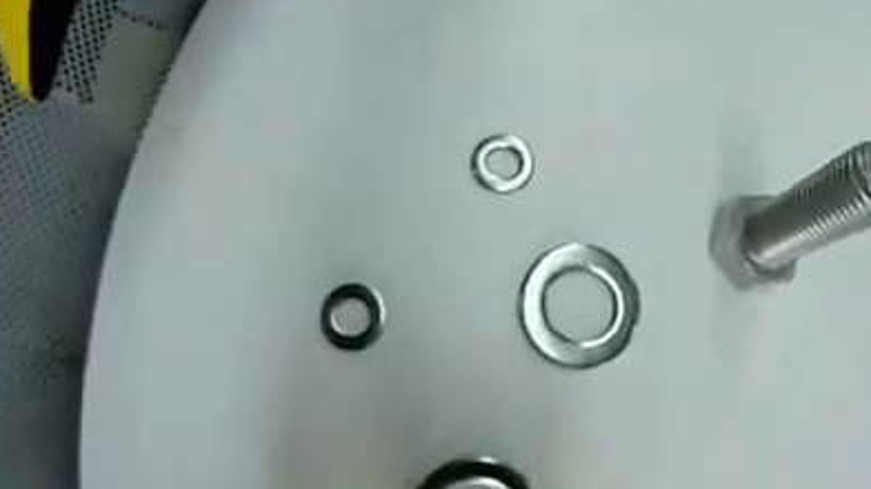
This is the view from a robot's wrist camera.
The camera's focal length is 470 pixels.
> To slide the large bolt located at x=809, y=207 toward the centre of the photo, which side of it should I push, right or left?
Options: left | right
right
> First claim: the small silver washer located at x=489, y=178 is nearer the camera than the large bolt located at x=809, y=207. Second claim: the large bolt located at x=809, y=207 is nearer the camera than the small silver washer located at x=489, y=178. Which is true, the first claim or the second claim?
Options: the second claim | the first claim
the second claim
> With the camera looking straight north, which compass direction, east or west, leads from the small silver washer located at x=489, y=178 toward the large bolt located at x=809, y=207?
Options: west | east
east
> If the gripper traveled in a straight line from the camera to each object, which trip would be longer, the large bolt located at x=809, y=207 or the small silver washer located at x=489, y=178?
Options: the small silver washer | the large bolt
the small silver washer
